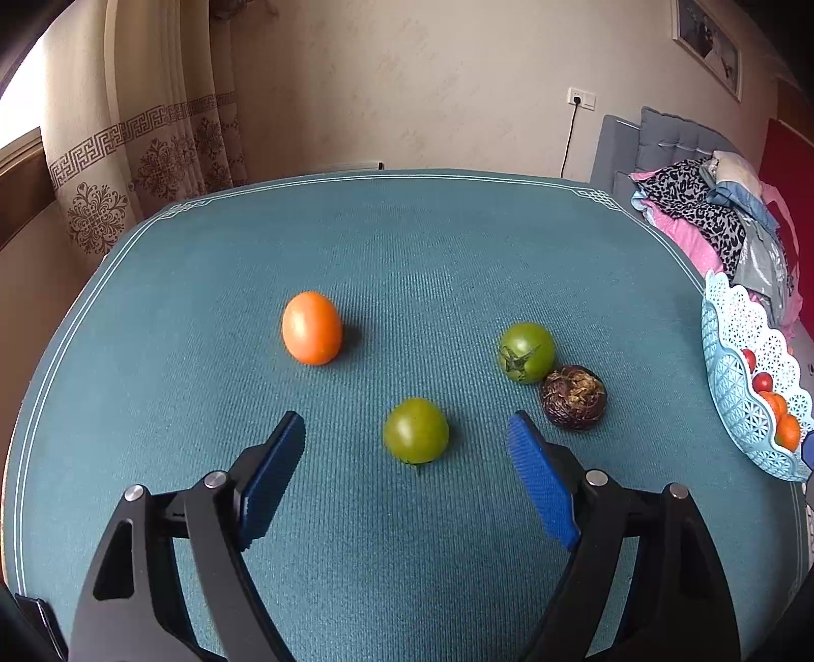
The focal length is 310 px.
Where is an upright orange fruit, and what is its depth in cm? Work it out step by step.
Location: (312, 327)
Endpoints: (312, 291), (312, 365)
Size in the image = 365 - 291 = 74 px
True size ≈ 4.2 cm
Depth = focal length × true size / size in the image = 310 × 4.2 / 74 = 17.6 cm
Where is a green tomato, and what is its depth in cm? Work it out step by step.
Location: (416, 431)
Endpoints: (415, 397), (415, 465)
Size in the image = 465 - 397 = 68 px
True size ≈ 3.1 cm
Depth = focal length × true size / size in the image = 310 × 3.1 / 68 = 14.1 cm
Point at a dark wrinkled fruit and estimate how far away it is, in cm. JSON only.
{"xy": [575, 397], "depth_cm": 14.3}
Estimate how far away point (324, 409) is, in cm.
16.1
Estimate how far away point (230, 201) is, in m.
0.34
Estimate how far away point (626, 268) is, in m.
0.27
